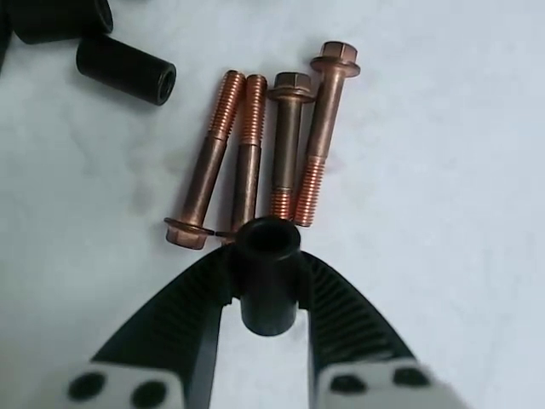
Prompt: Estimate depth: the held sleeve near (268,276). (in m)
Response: 0.121 m

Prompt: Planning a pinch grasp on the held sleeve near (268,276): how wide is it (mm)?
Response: 23 mm

